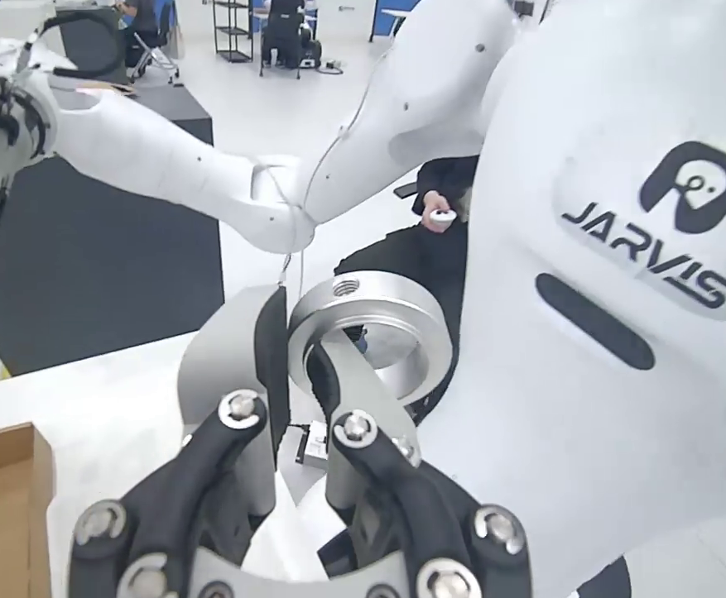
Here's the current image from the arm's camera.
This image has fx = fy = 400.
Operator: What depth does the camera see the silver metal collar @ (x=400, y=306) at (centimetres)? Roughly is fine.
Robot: about 12 centimetres
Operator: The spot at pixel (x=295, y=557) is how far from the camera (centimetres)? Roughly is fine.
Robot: about 42 centimetres
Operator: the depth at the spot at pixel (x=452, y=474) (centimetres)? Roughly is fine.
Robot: about 37 centimetres
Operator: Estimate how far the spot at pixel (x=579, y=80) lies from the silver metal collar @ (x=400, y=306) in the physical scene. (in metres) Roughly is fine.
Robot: about 0.17 metres
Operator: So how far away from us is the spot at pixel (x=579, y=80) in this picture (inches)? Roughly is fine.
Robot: about 8 inches
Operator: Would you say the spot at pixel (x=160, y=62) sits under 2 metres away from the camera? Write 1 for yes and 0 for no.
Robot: 0
